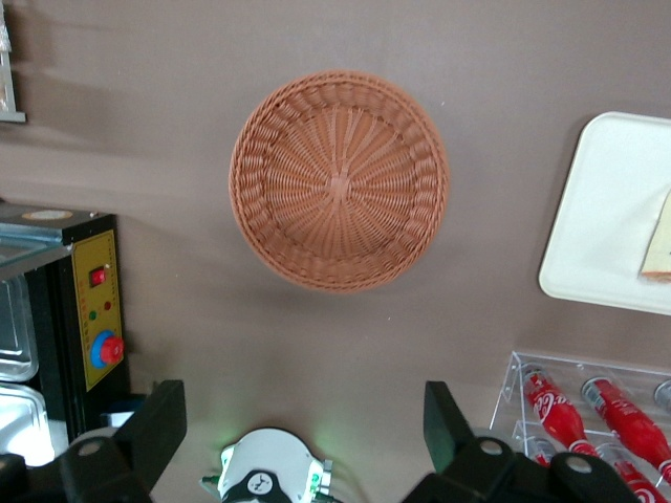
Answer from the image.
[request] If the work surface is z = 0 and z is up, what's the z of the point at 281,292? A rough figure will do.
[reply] 0.00 m
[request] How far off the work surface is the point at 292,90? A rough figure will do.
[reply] 0.05 m
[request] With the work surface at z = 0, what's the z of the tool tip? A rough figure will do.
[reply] 0.46 m
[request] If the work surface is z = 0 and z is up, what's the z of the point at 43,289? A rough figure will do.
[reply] 0.14 m
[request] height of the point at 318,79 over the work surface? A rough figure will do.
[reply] 0.05 m
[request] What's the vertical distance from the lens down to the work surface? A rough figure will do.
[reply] 0.60 m
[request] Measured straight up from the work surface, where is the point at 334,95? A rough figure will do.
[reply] 0.03 m
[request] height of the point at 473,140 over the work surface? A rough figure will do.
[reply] 0.00 m
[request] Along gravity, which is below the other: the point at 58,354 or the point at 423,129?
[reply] the point at 423,129
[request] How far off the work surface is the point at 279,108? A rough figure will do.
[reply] 0.04 m
